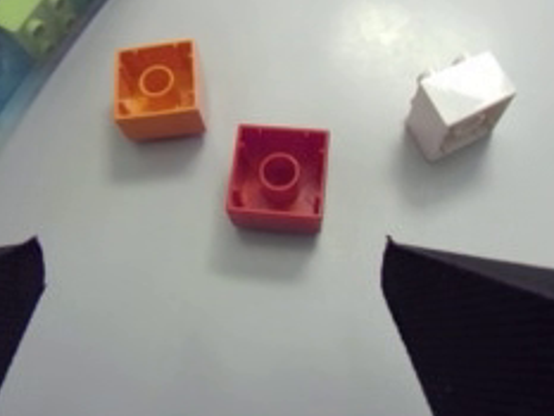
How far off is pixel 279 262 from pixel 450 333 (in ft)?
0.348

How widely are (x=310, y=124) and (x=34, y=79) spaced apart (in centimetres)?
12.0

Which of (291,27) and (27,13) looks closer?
(27,13)

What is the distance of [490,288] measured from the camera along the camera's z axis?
0.078 metres

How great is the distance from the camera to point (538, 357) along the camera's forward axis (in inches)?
2.59

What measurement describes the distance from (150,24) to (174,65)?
0.130ft

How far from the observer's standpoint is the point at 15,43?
18.8 cm

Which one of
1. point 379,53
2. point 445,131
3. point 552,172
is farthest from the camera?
point 379,53

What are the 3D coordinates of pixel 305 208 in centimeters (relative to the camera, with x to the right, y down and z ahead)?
(1.0, 0.0, 19.0)

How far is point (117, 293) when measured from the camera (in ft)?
0.628

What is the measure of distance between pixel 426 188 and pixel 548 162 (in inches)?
2.10

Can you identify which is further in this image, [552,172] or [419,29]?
[419,29]

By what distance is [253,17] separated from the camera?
8.84 inches

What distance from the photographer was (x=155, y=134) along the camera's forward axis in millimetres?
201

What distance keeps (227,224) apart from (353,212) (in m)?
0.046

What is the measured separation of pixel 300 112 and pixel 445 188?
6.4 centimetres

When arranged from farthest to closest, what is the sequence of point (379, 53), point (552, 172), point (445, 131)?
point (379, 53)
point (552, 172)
point (445, 131)

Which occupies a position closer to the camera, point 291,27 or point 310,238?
point 310,238

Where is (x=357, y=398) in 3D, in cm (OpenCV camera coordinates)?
(2.9, 6.6, 17.6)

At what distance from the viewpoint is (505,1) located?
220 mm

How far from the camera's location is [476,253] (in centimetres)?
18.9

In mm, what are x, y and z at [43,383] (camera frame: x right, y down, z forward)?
(-84, 69, 181)

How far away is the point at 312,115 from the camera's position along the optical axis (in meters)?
0.209
